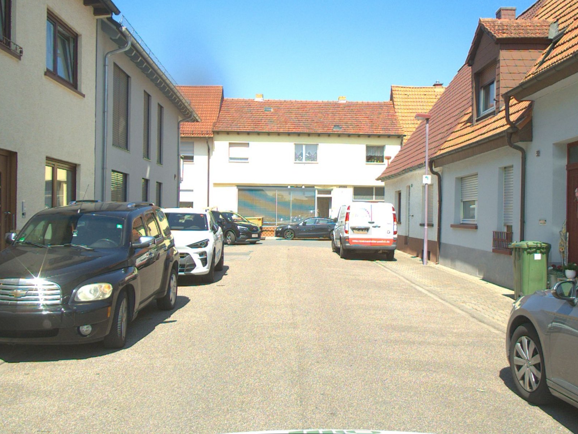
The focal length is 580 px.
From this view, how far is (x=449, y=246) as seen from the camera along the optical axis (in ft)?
57.4

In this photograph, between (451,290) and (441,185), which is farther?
(441,185)

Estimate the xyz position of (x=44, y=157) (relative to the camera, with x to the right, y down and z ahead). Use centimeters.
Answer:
(-482, -112, 1162)

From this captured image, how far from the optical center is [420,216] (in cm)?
2119

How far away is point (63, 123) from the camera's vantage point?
1257 centimetres

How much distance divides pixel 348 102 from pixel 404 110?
13.9ft

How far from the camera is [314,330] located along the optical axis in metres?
7.55

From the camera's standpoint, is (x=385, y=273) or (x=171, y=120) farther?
(x=171, y=120)

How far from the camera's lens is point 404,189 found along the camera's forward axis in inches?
954

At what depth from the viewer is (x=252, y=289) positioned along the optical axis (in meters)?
11.8

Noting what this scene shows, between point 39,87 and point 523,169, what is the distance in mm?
9840

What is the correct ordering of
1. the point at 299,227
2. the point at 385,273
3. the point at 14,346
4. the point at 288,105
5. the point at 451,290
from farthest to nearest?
1. the point at 288,105
2. the point at 299,227
3. the point at 385,273
4. the point at 451,290
5. the point at 14,346

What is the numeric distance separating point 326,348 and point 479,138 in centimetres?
913

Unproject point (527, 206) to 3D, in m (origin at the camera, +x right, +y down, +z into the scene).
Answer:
(4.92, -0.21, 11.89)

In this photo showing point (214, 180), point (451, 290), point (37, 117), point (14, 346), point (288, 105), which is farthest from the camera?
point (288, 105)

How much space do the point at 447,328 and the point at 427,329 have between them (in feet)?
1.06

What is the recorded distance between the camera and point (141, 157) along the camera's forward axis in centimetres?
1962

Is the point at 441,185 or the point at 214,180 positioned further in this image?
the point at 214,180

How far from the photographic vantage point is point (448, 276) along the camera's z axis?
48.5ft

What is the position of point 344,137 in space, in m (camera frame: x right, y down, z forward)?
(3.66, -4.96, 38.23)

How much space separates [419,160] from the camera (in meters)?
20.9

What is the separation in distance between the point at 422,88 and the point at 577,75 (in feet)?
112

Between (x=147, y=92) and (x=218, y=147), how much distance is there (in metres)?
17.8
